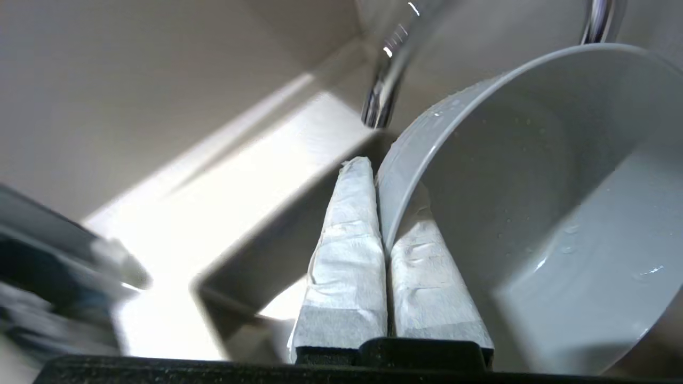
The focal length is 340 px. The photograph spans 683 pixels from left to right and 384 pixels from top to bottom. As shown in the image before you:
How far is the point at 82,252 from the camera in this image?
1.824 ft

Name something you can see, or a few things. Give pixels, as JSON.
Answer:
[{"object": "pale blue-grey bowl", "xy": [533, 185]}, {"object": "chrome faucet", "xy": [381, 89]}]
